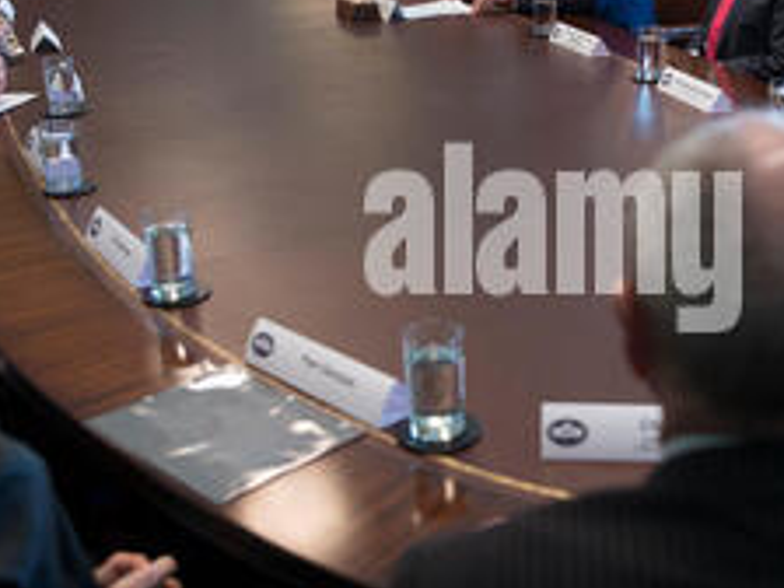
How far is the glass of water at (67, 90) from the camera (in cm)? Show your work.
Edge pixels: (58, 54), (69, 118)
True size ≈ 15.3 cm
Size in pixels = √((69 - 58)² + (118 - 54)²) = 65 px
Focal length ≈ 1120 px
Distance = focal length × true size / size in pixels = 1120 × 15.3 / 65 = 263.6 cm
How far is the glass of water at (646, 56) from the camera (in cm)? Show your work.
Edge pixels: (649, 28), (647, 85)
True size ≈ 15.0 cm
Size in pixels = √((649 - 647)² + (85 - 28)²) = 57 px
Distance = focal length × true size / size in pixels = 1120 × 15.0 / 57 = 294.7 cm
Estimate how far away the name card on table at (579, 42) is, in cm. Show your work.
Edge pixels: (549, 32), (609, 53)
True size ≈ 19.0 cm
Size in pixels = √((609 - 549)² + (53 - 32)²) = 64 px
Distance = focal length × true size / size in pixels = 1120 × 19.0 / 64 = 332.5 cm
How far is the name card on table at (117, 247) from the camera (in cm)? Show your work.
Edge pixels: (87, 223), (149, 281)
True size ≈ 13.1 cm
Size in pixels = √((149 - 87)² + (281 - 223)²) = 85 px
Distance = focal length × true size / size in pixels = 1120 × 13.1 / 85 = 172.6 cm
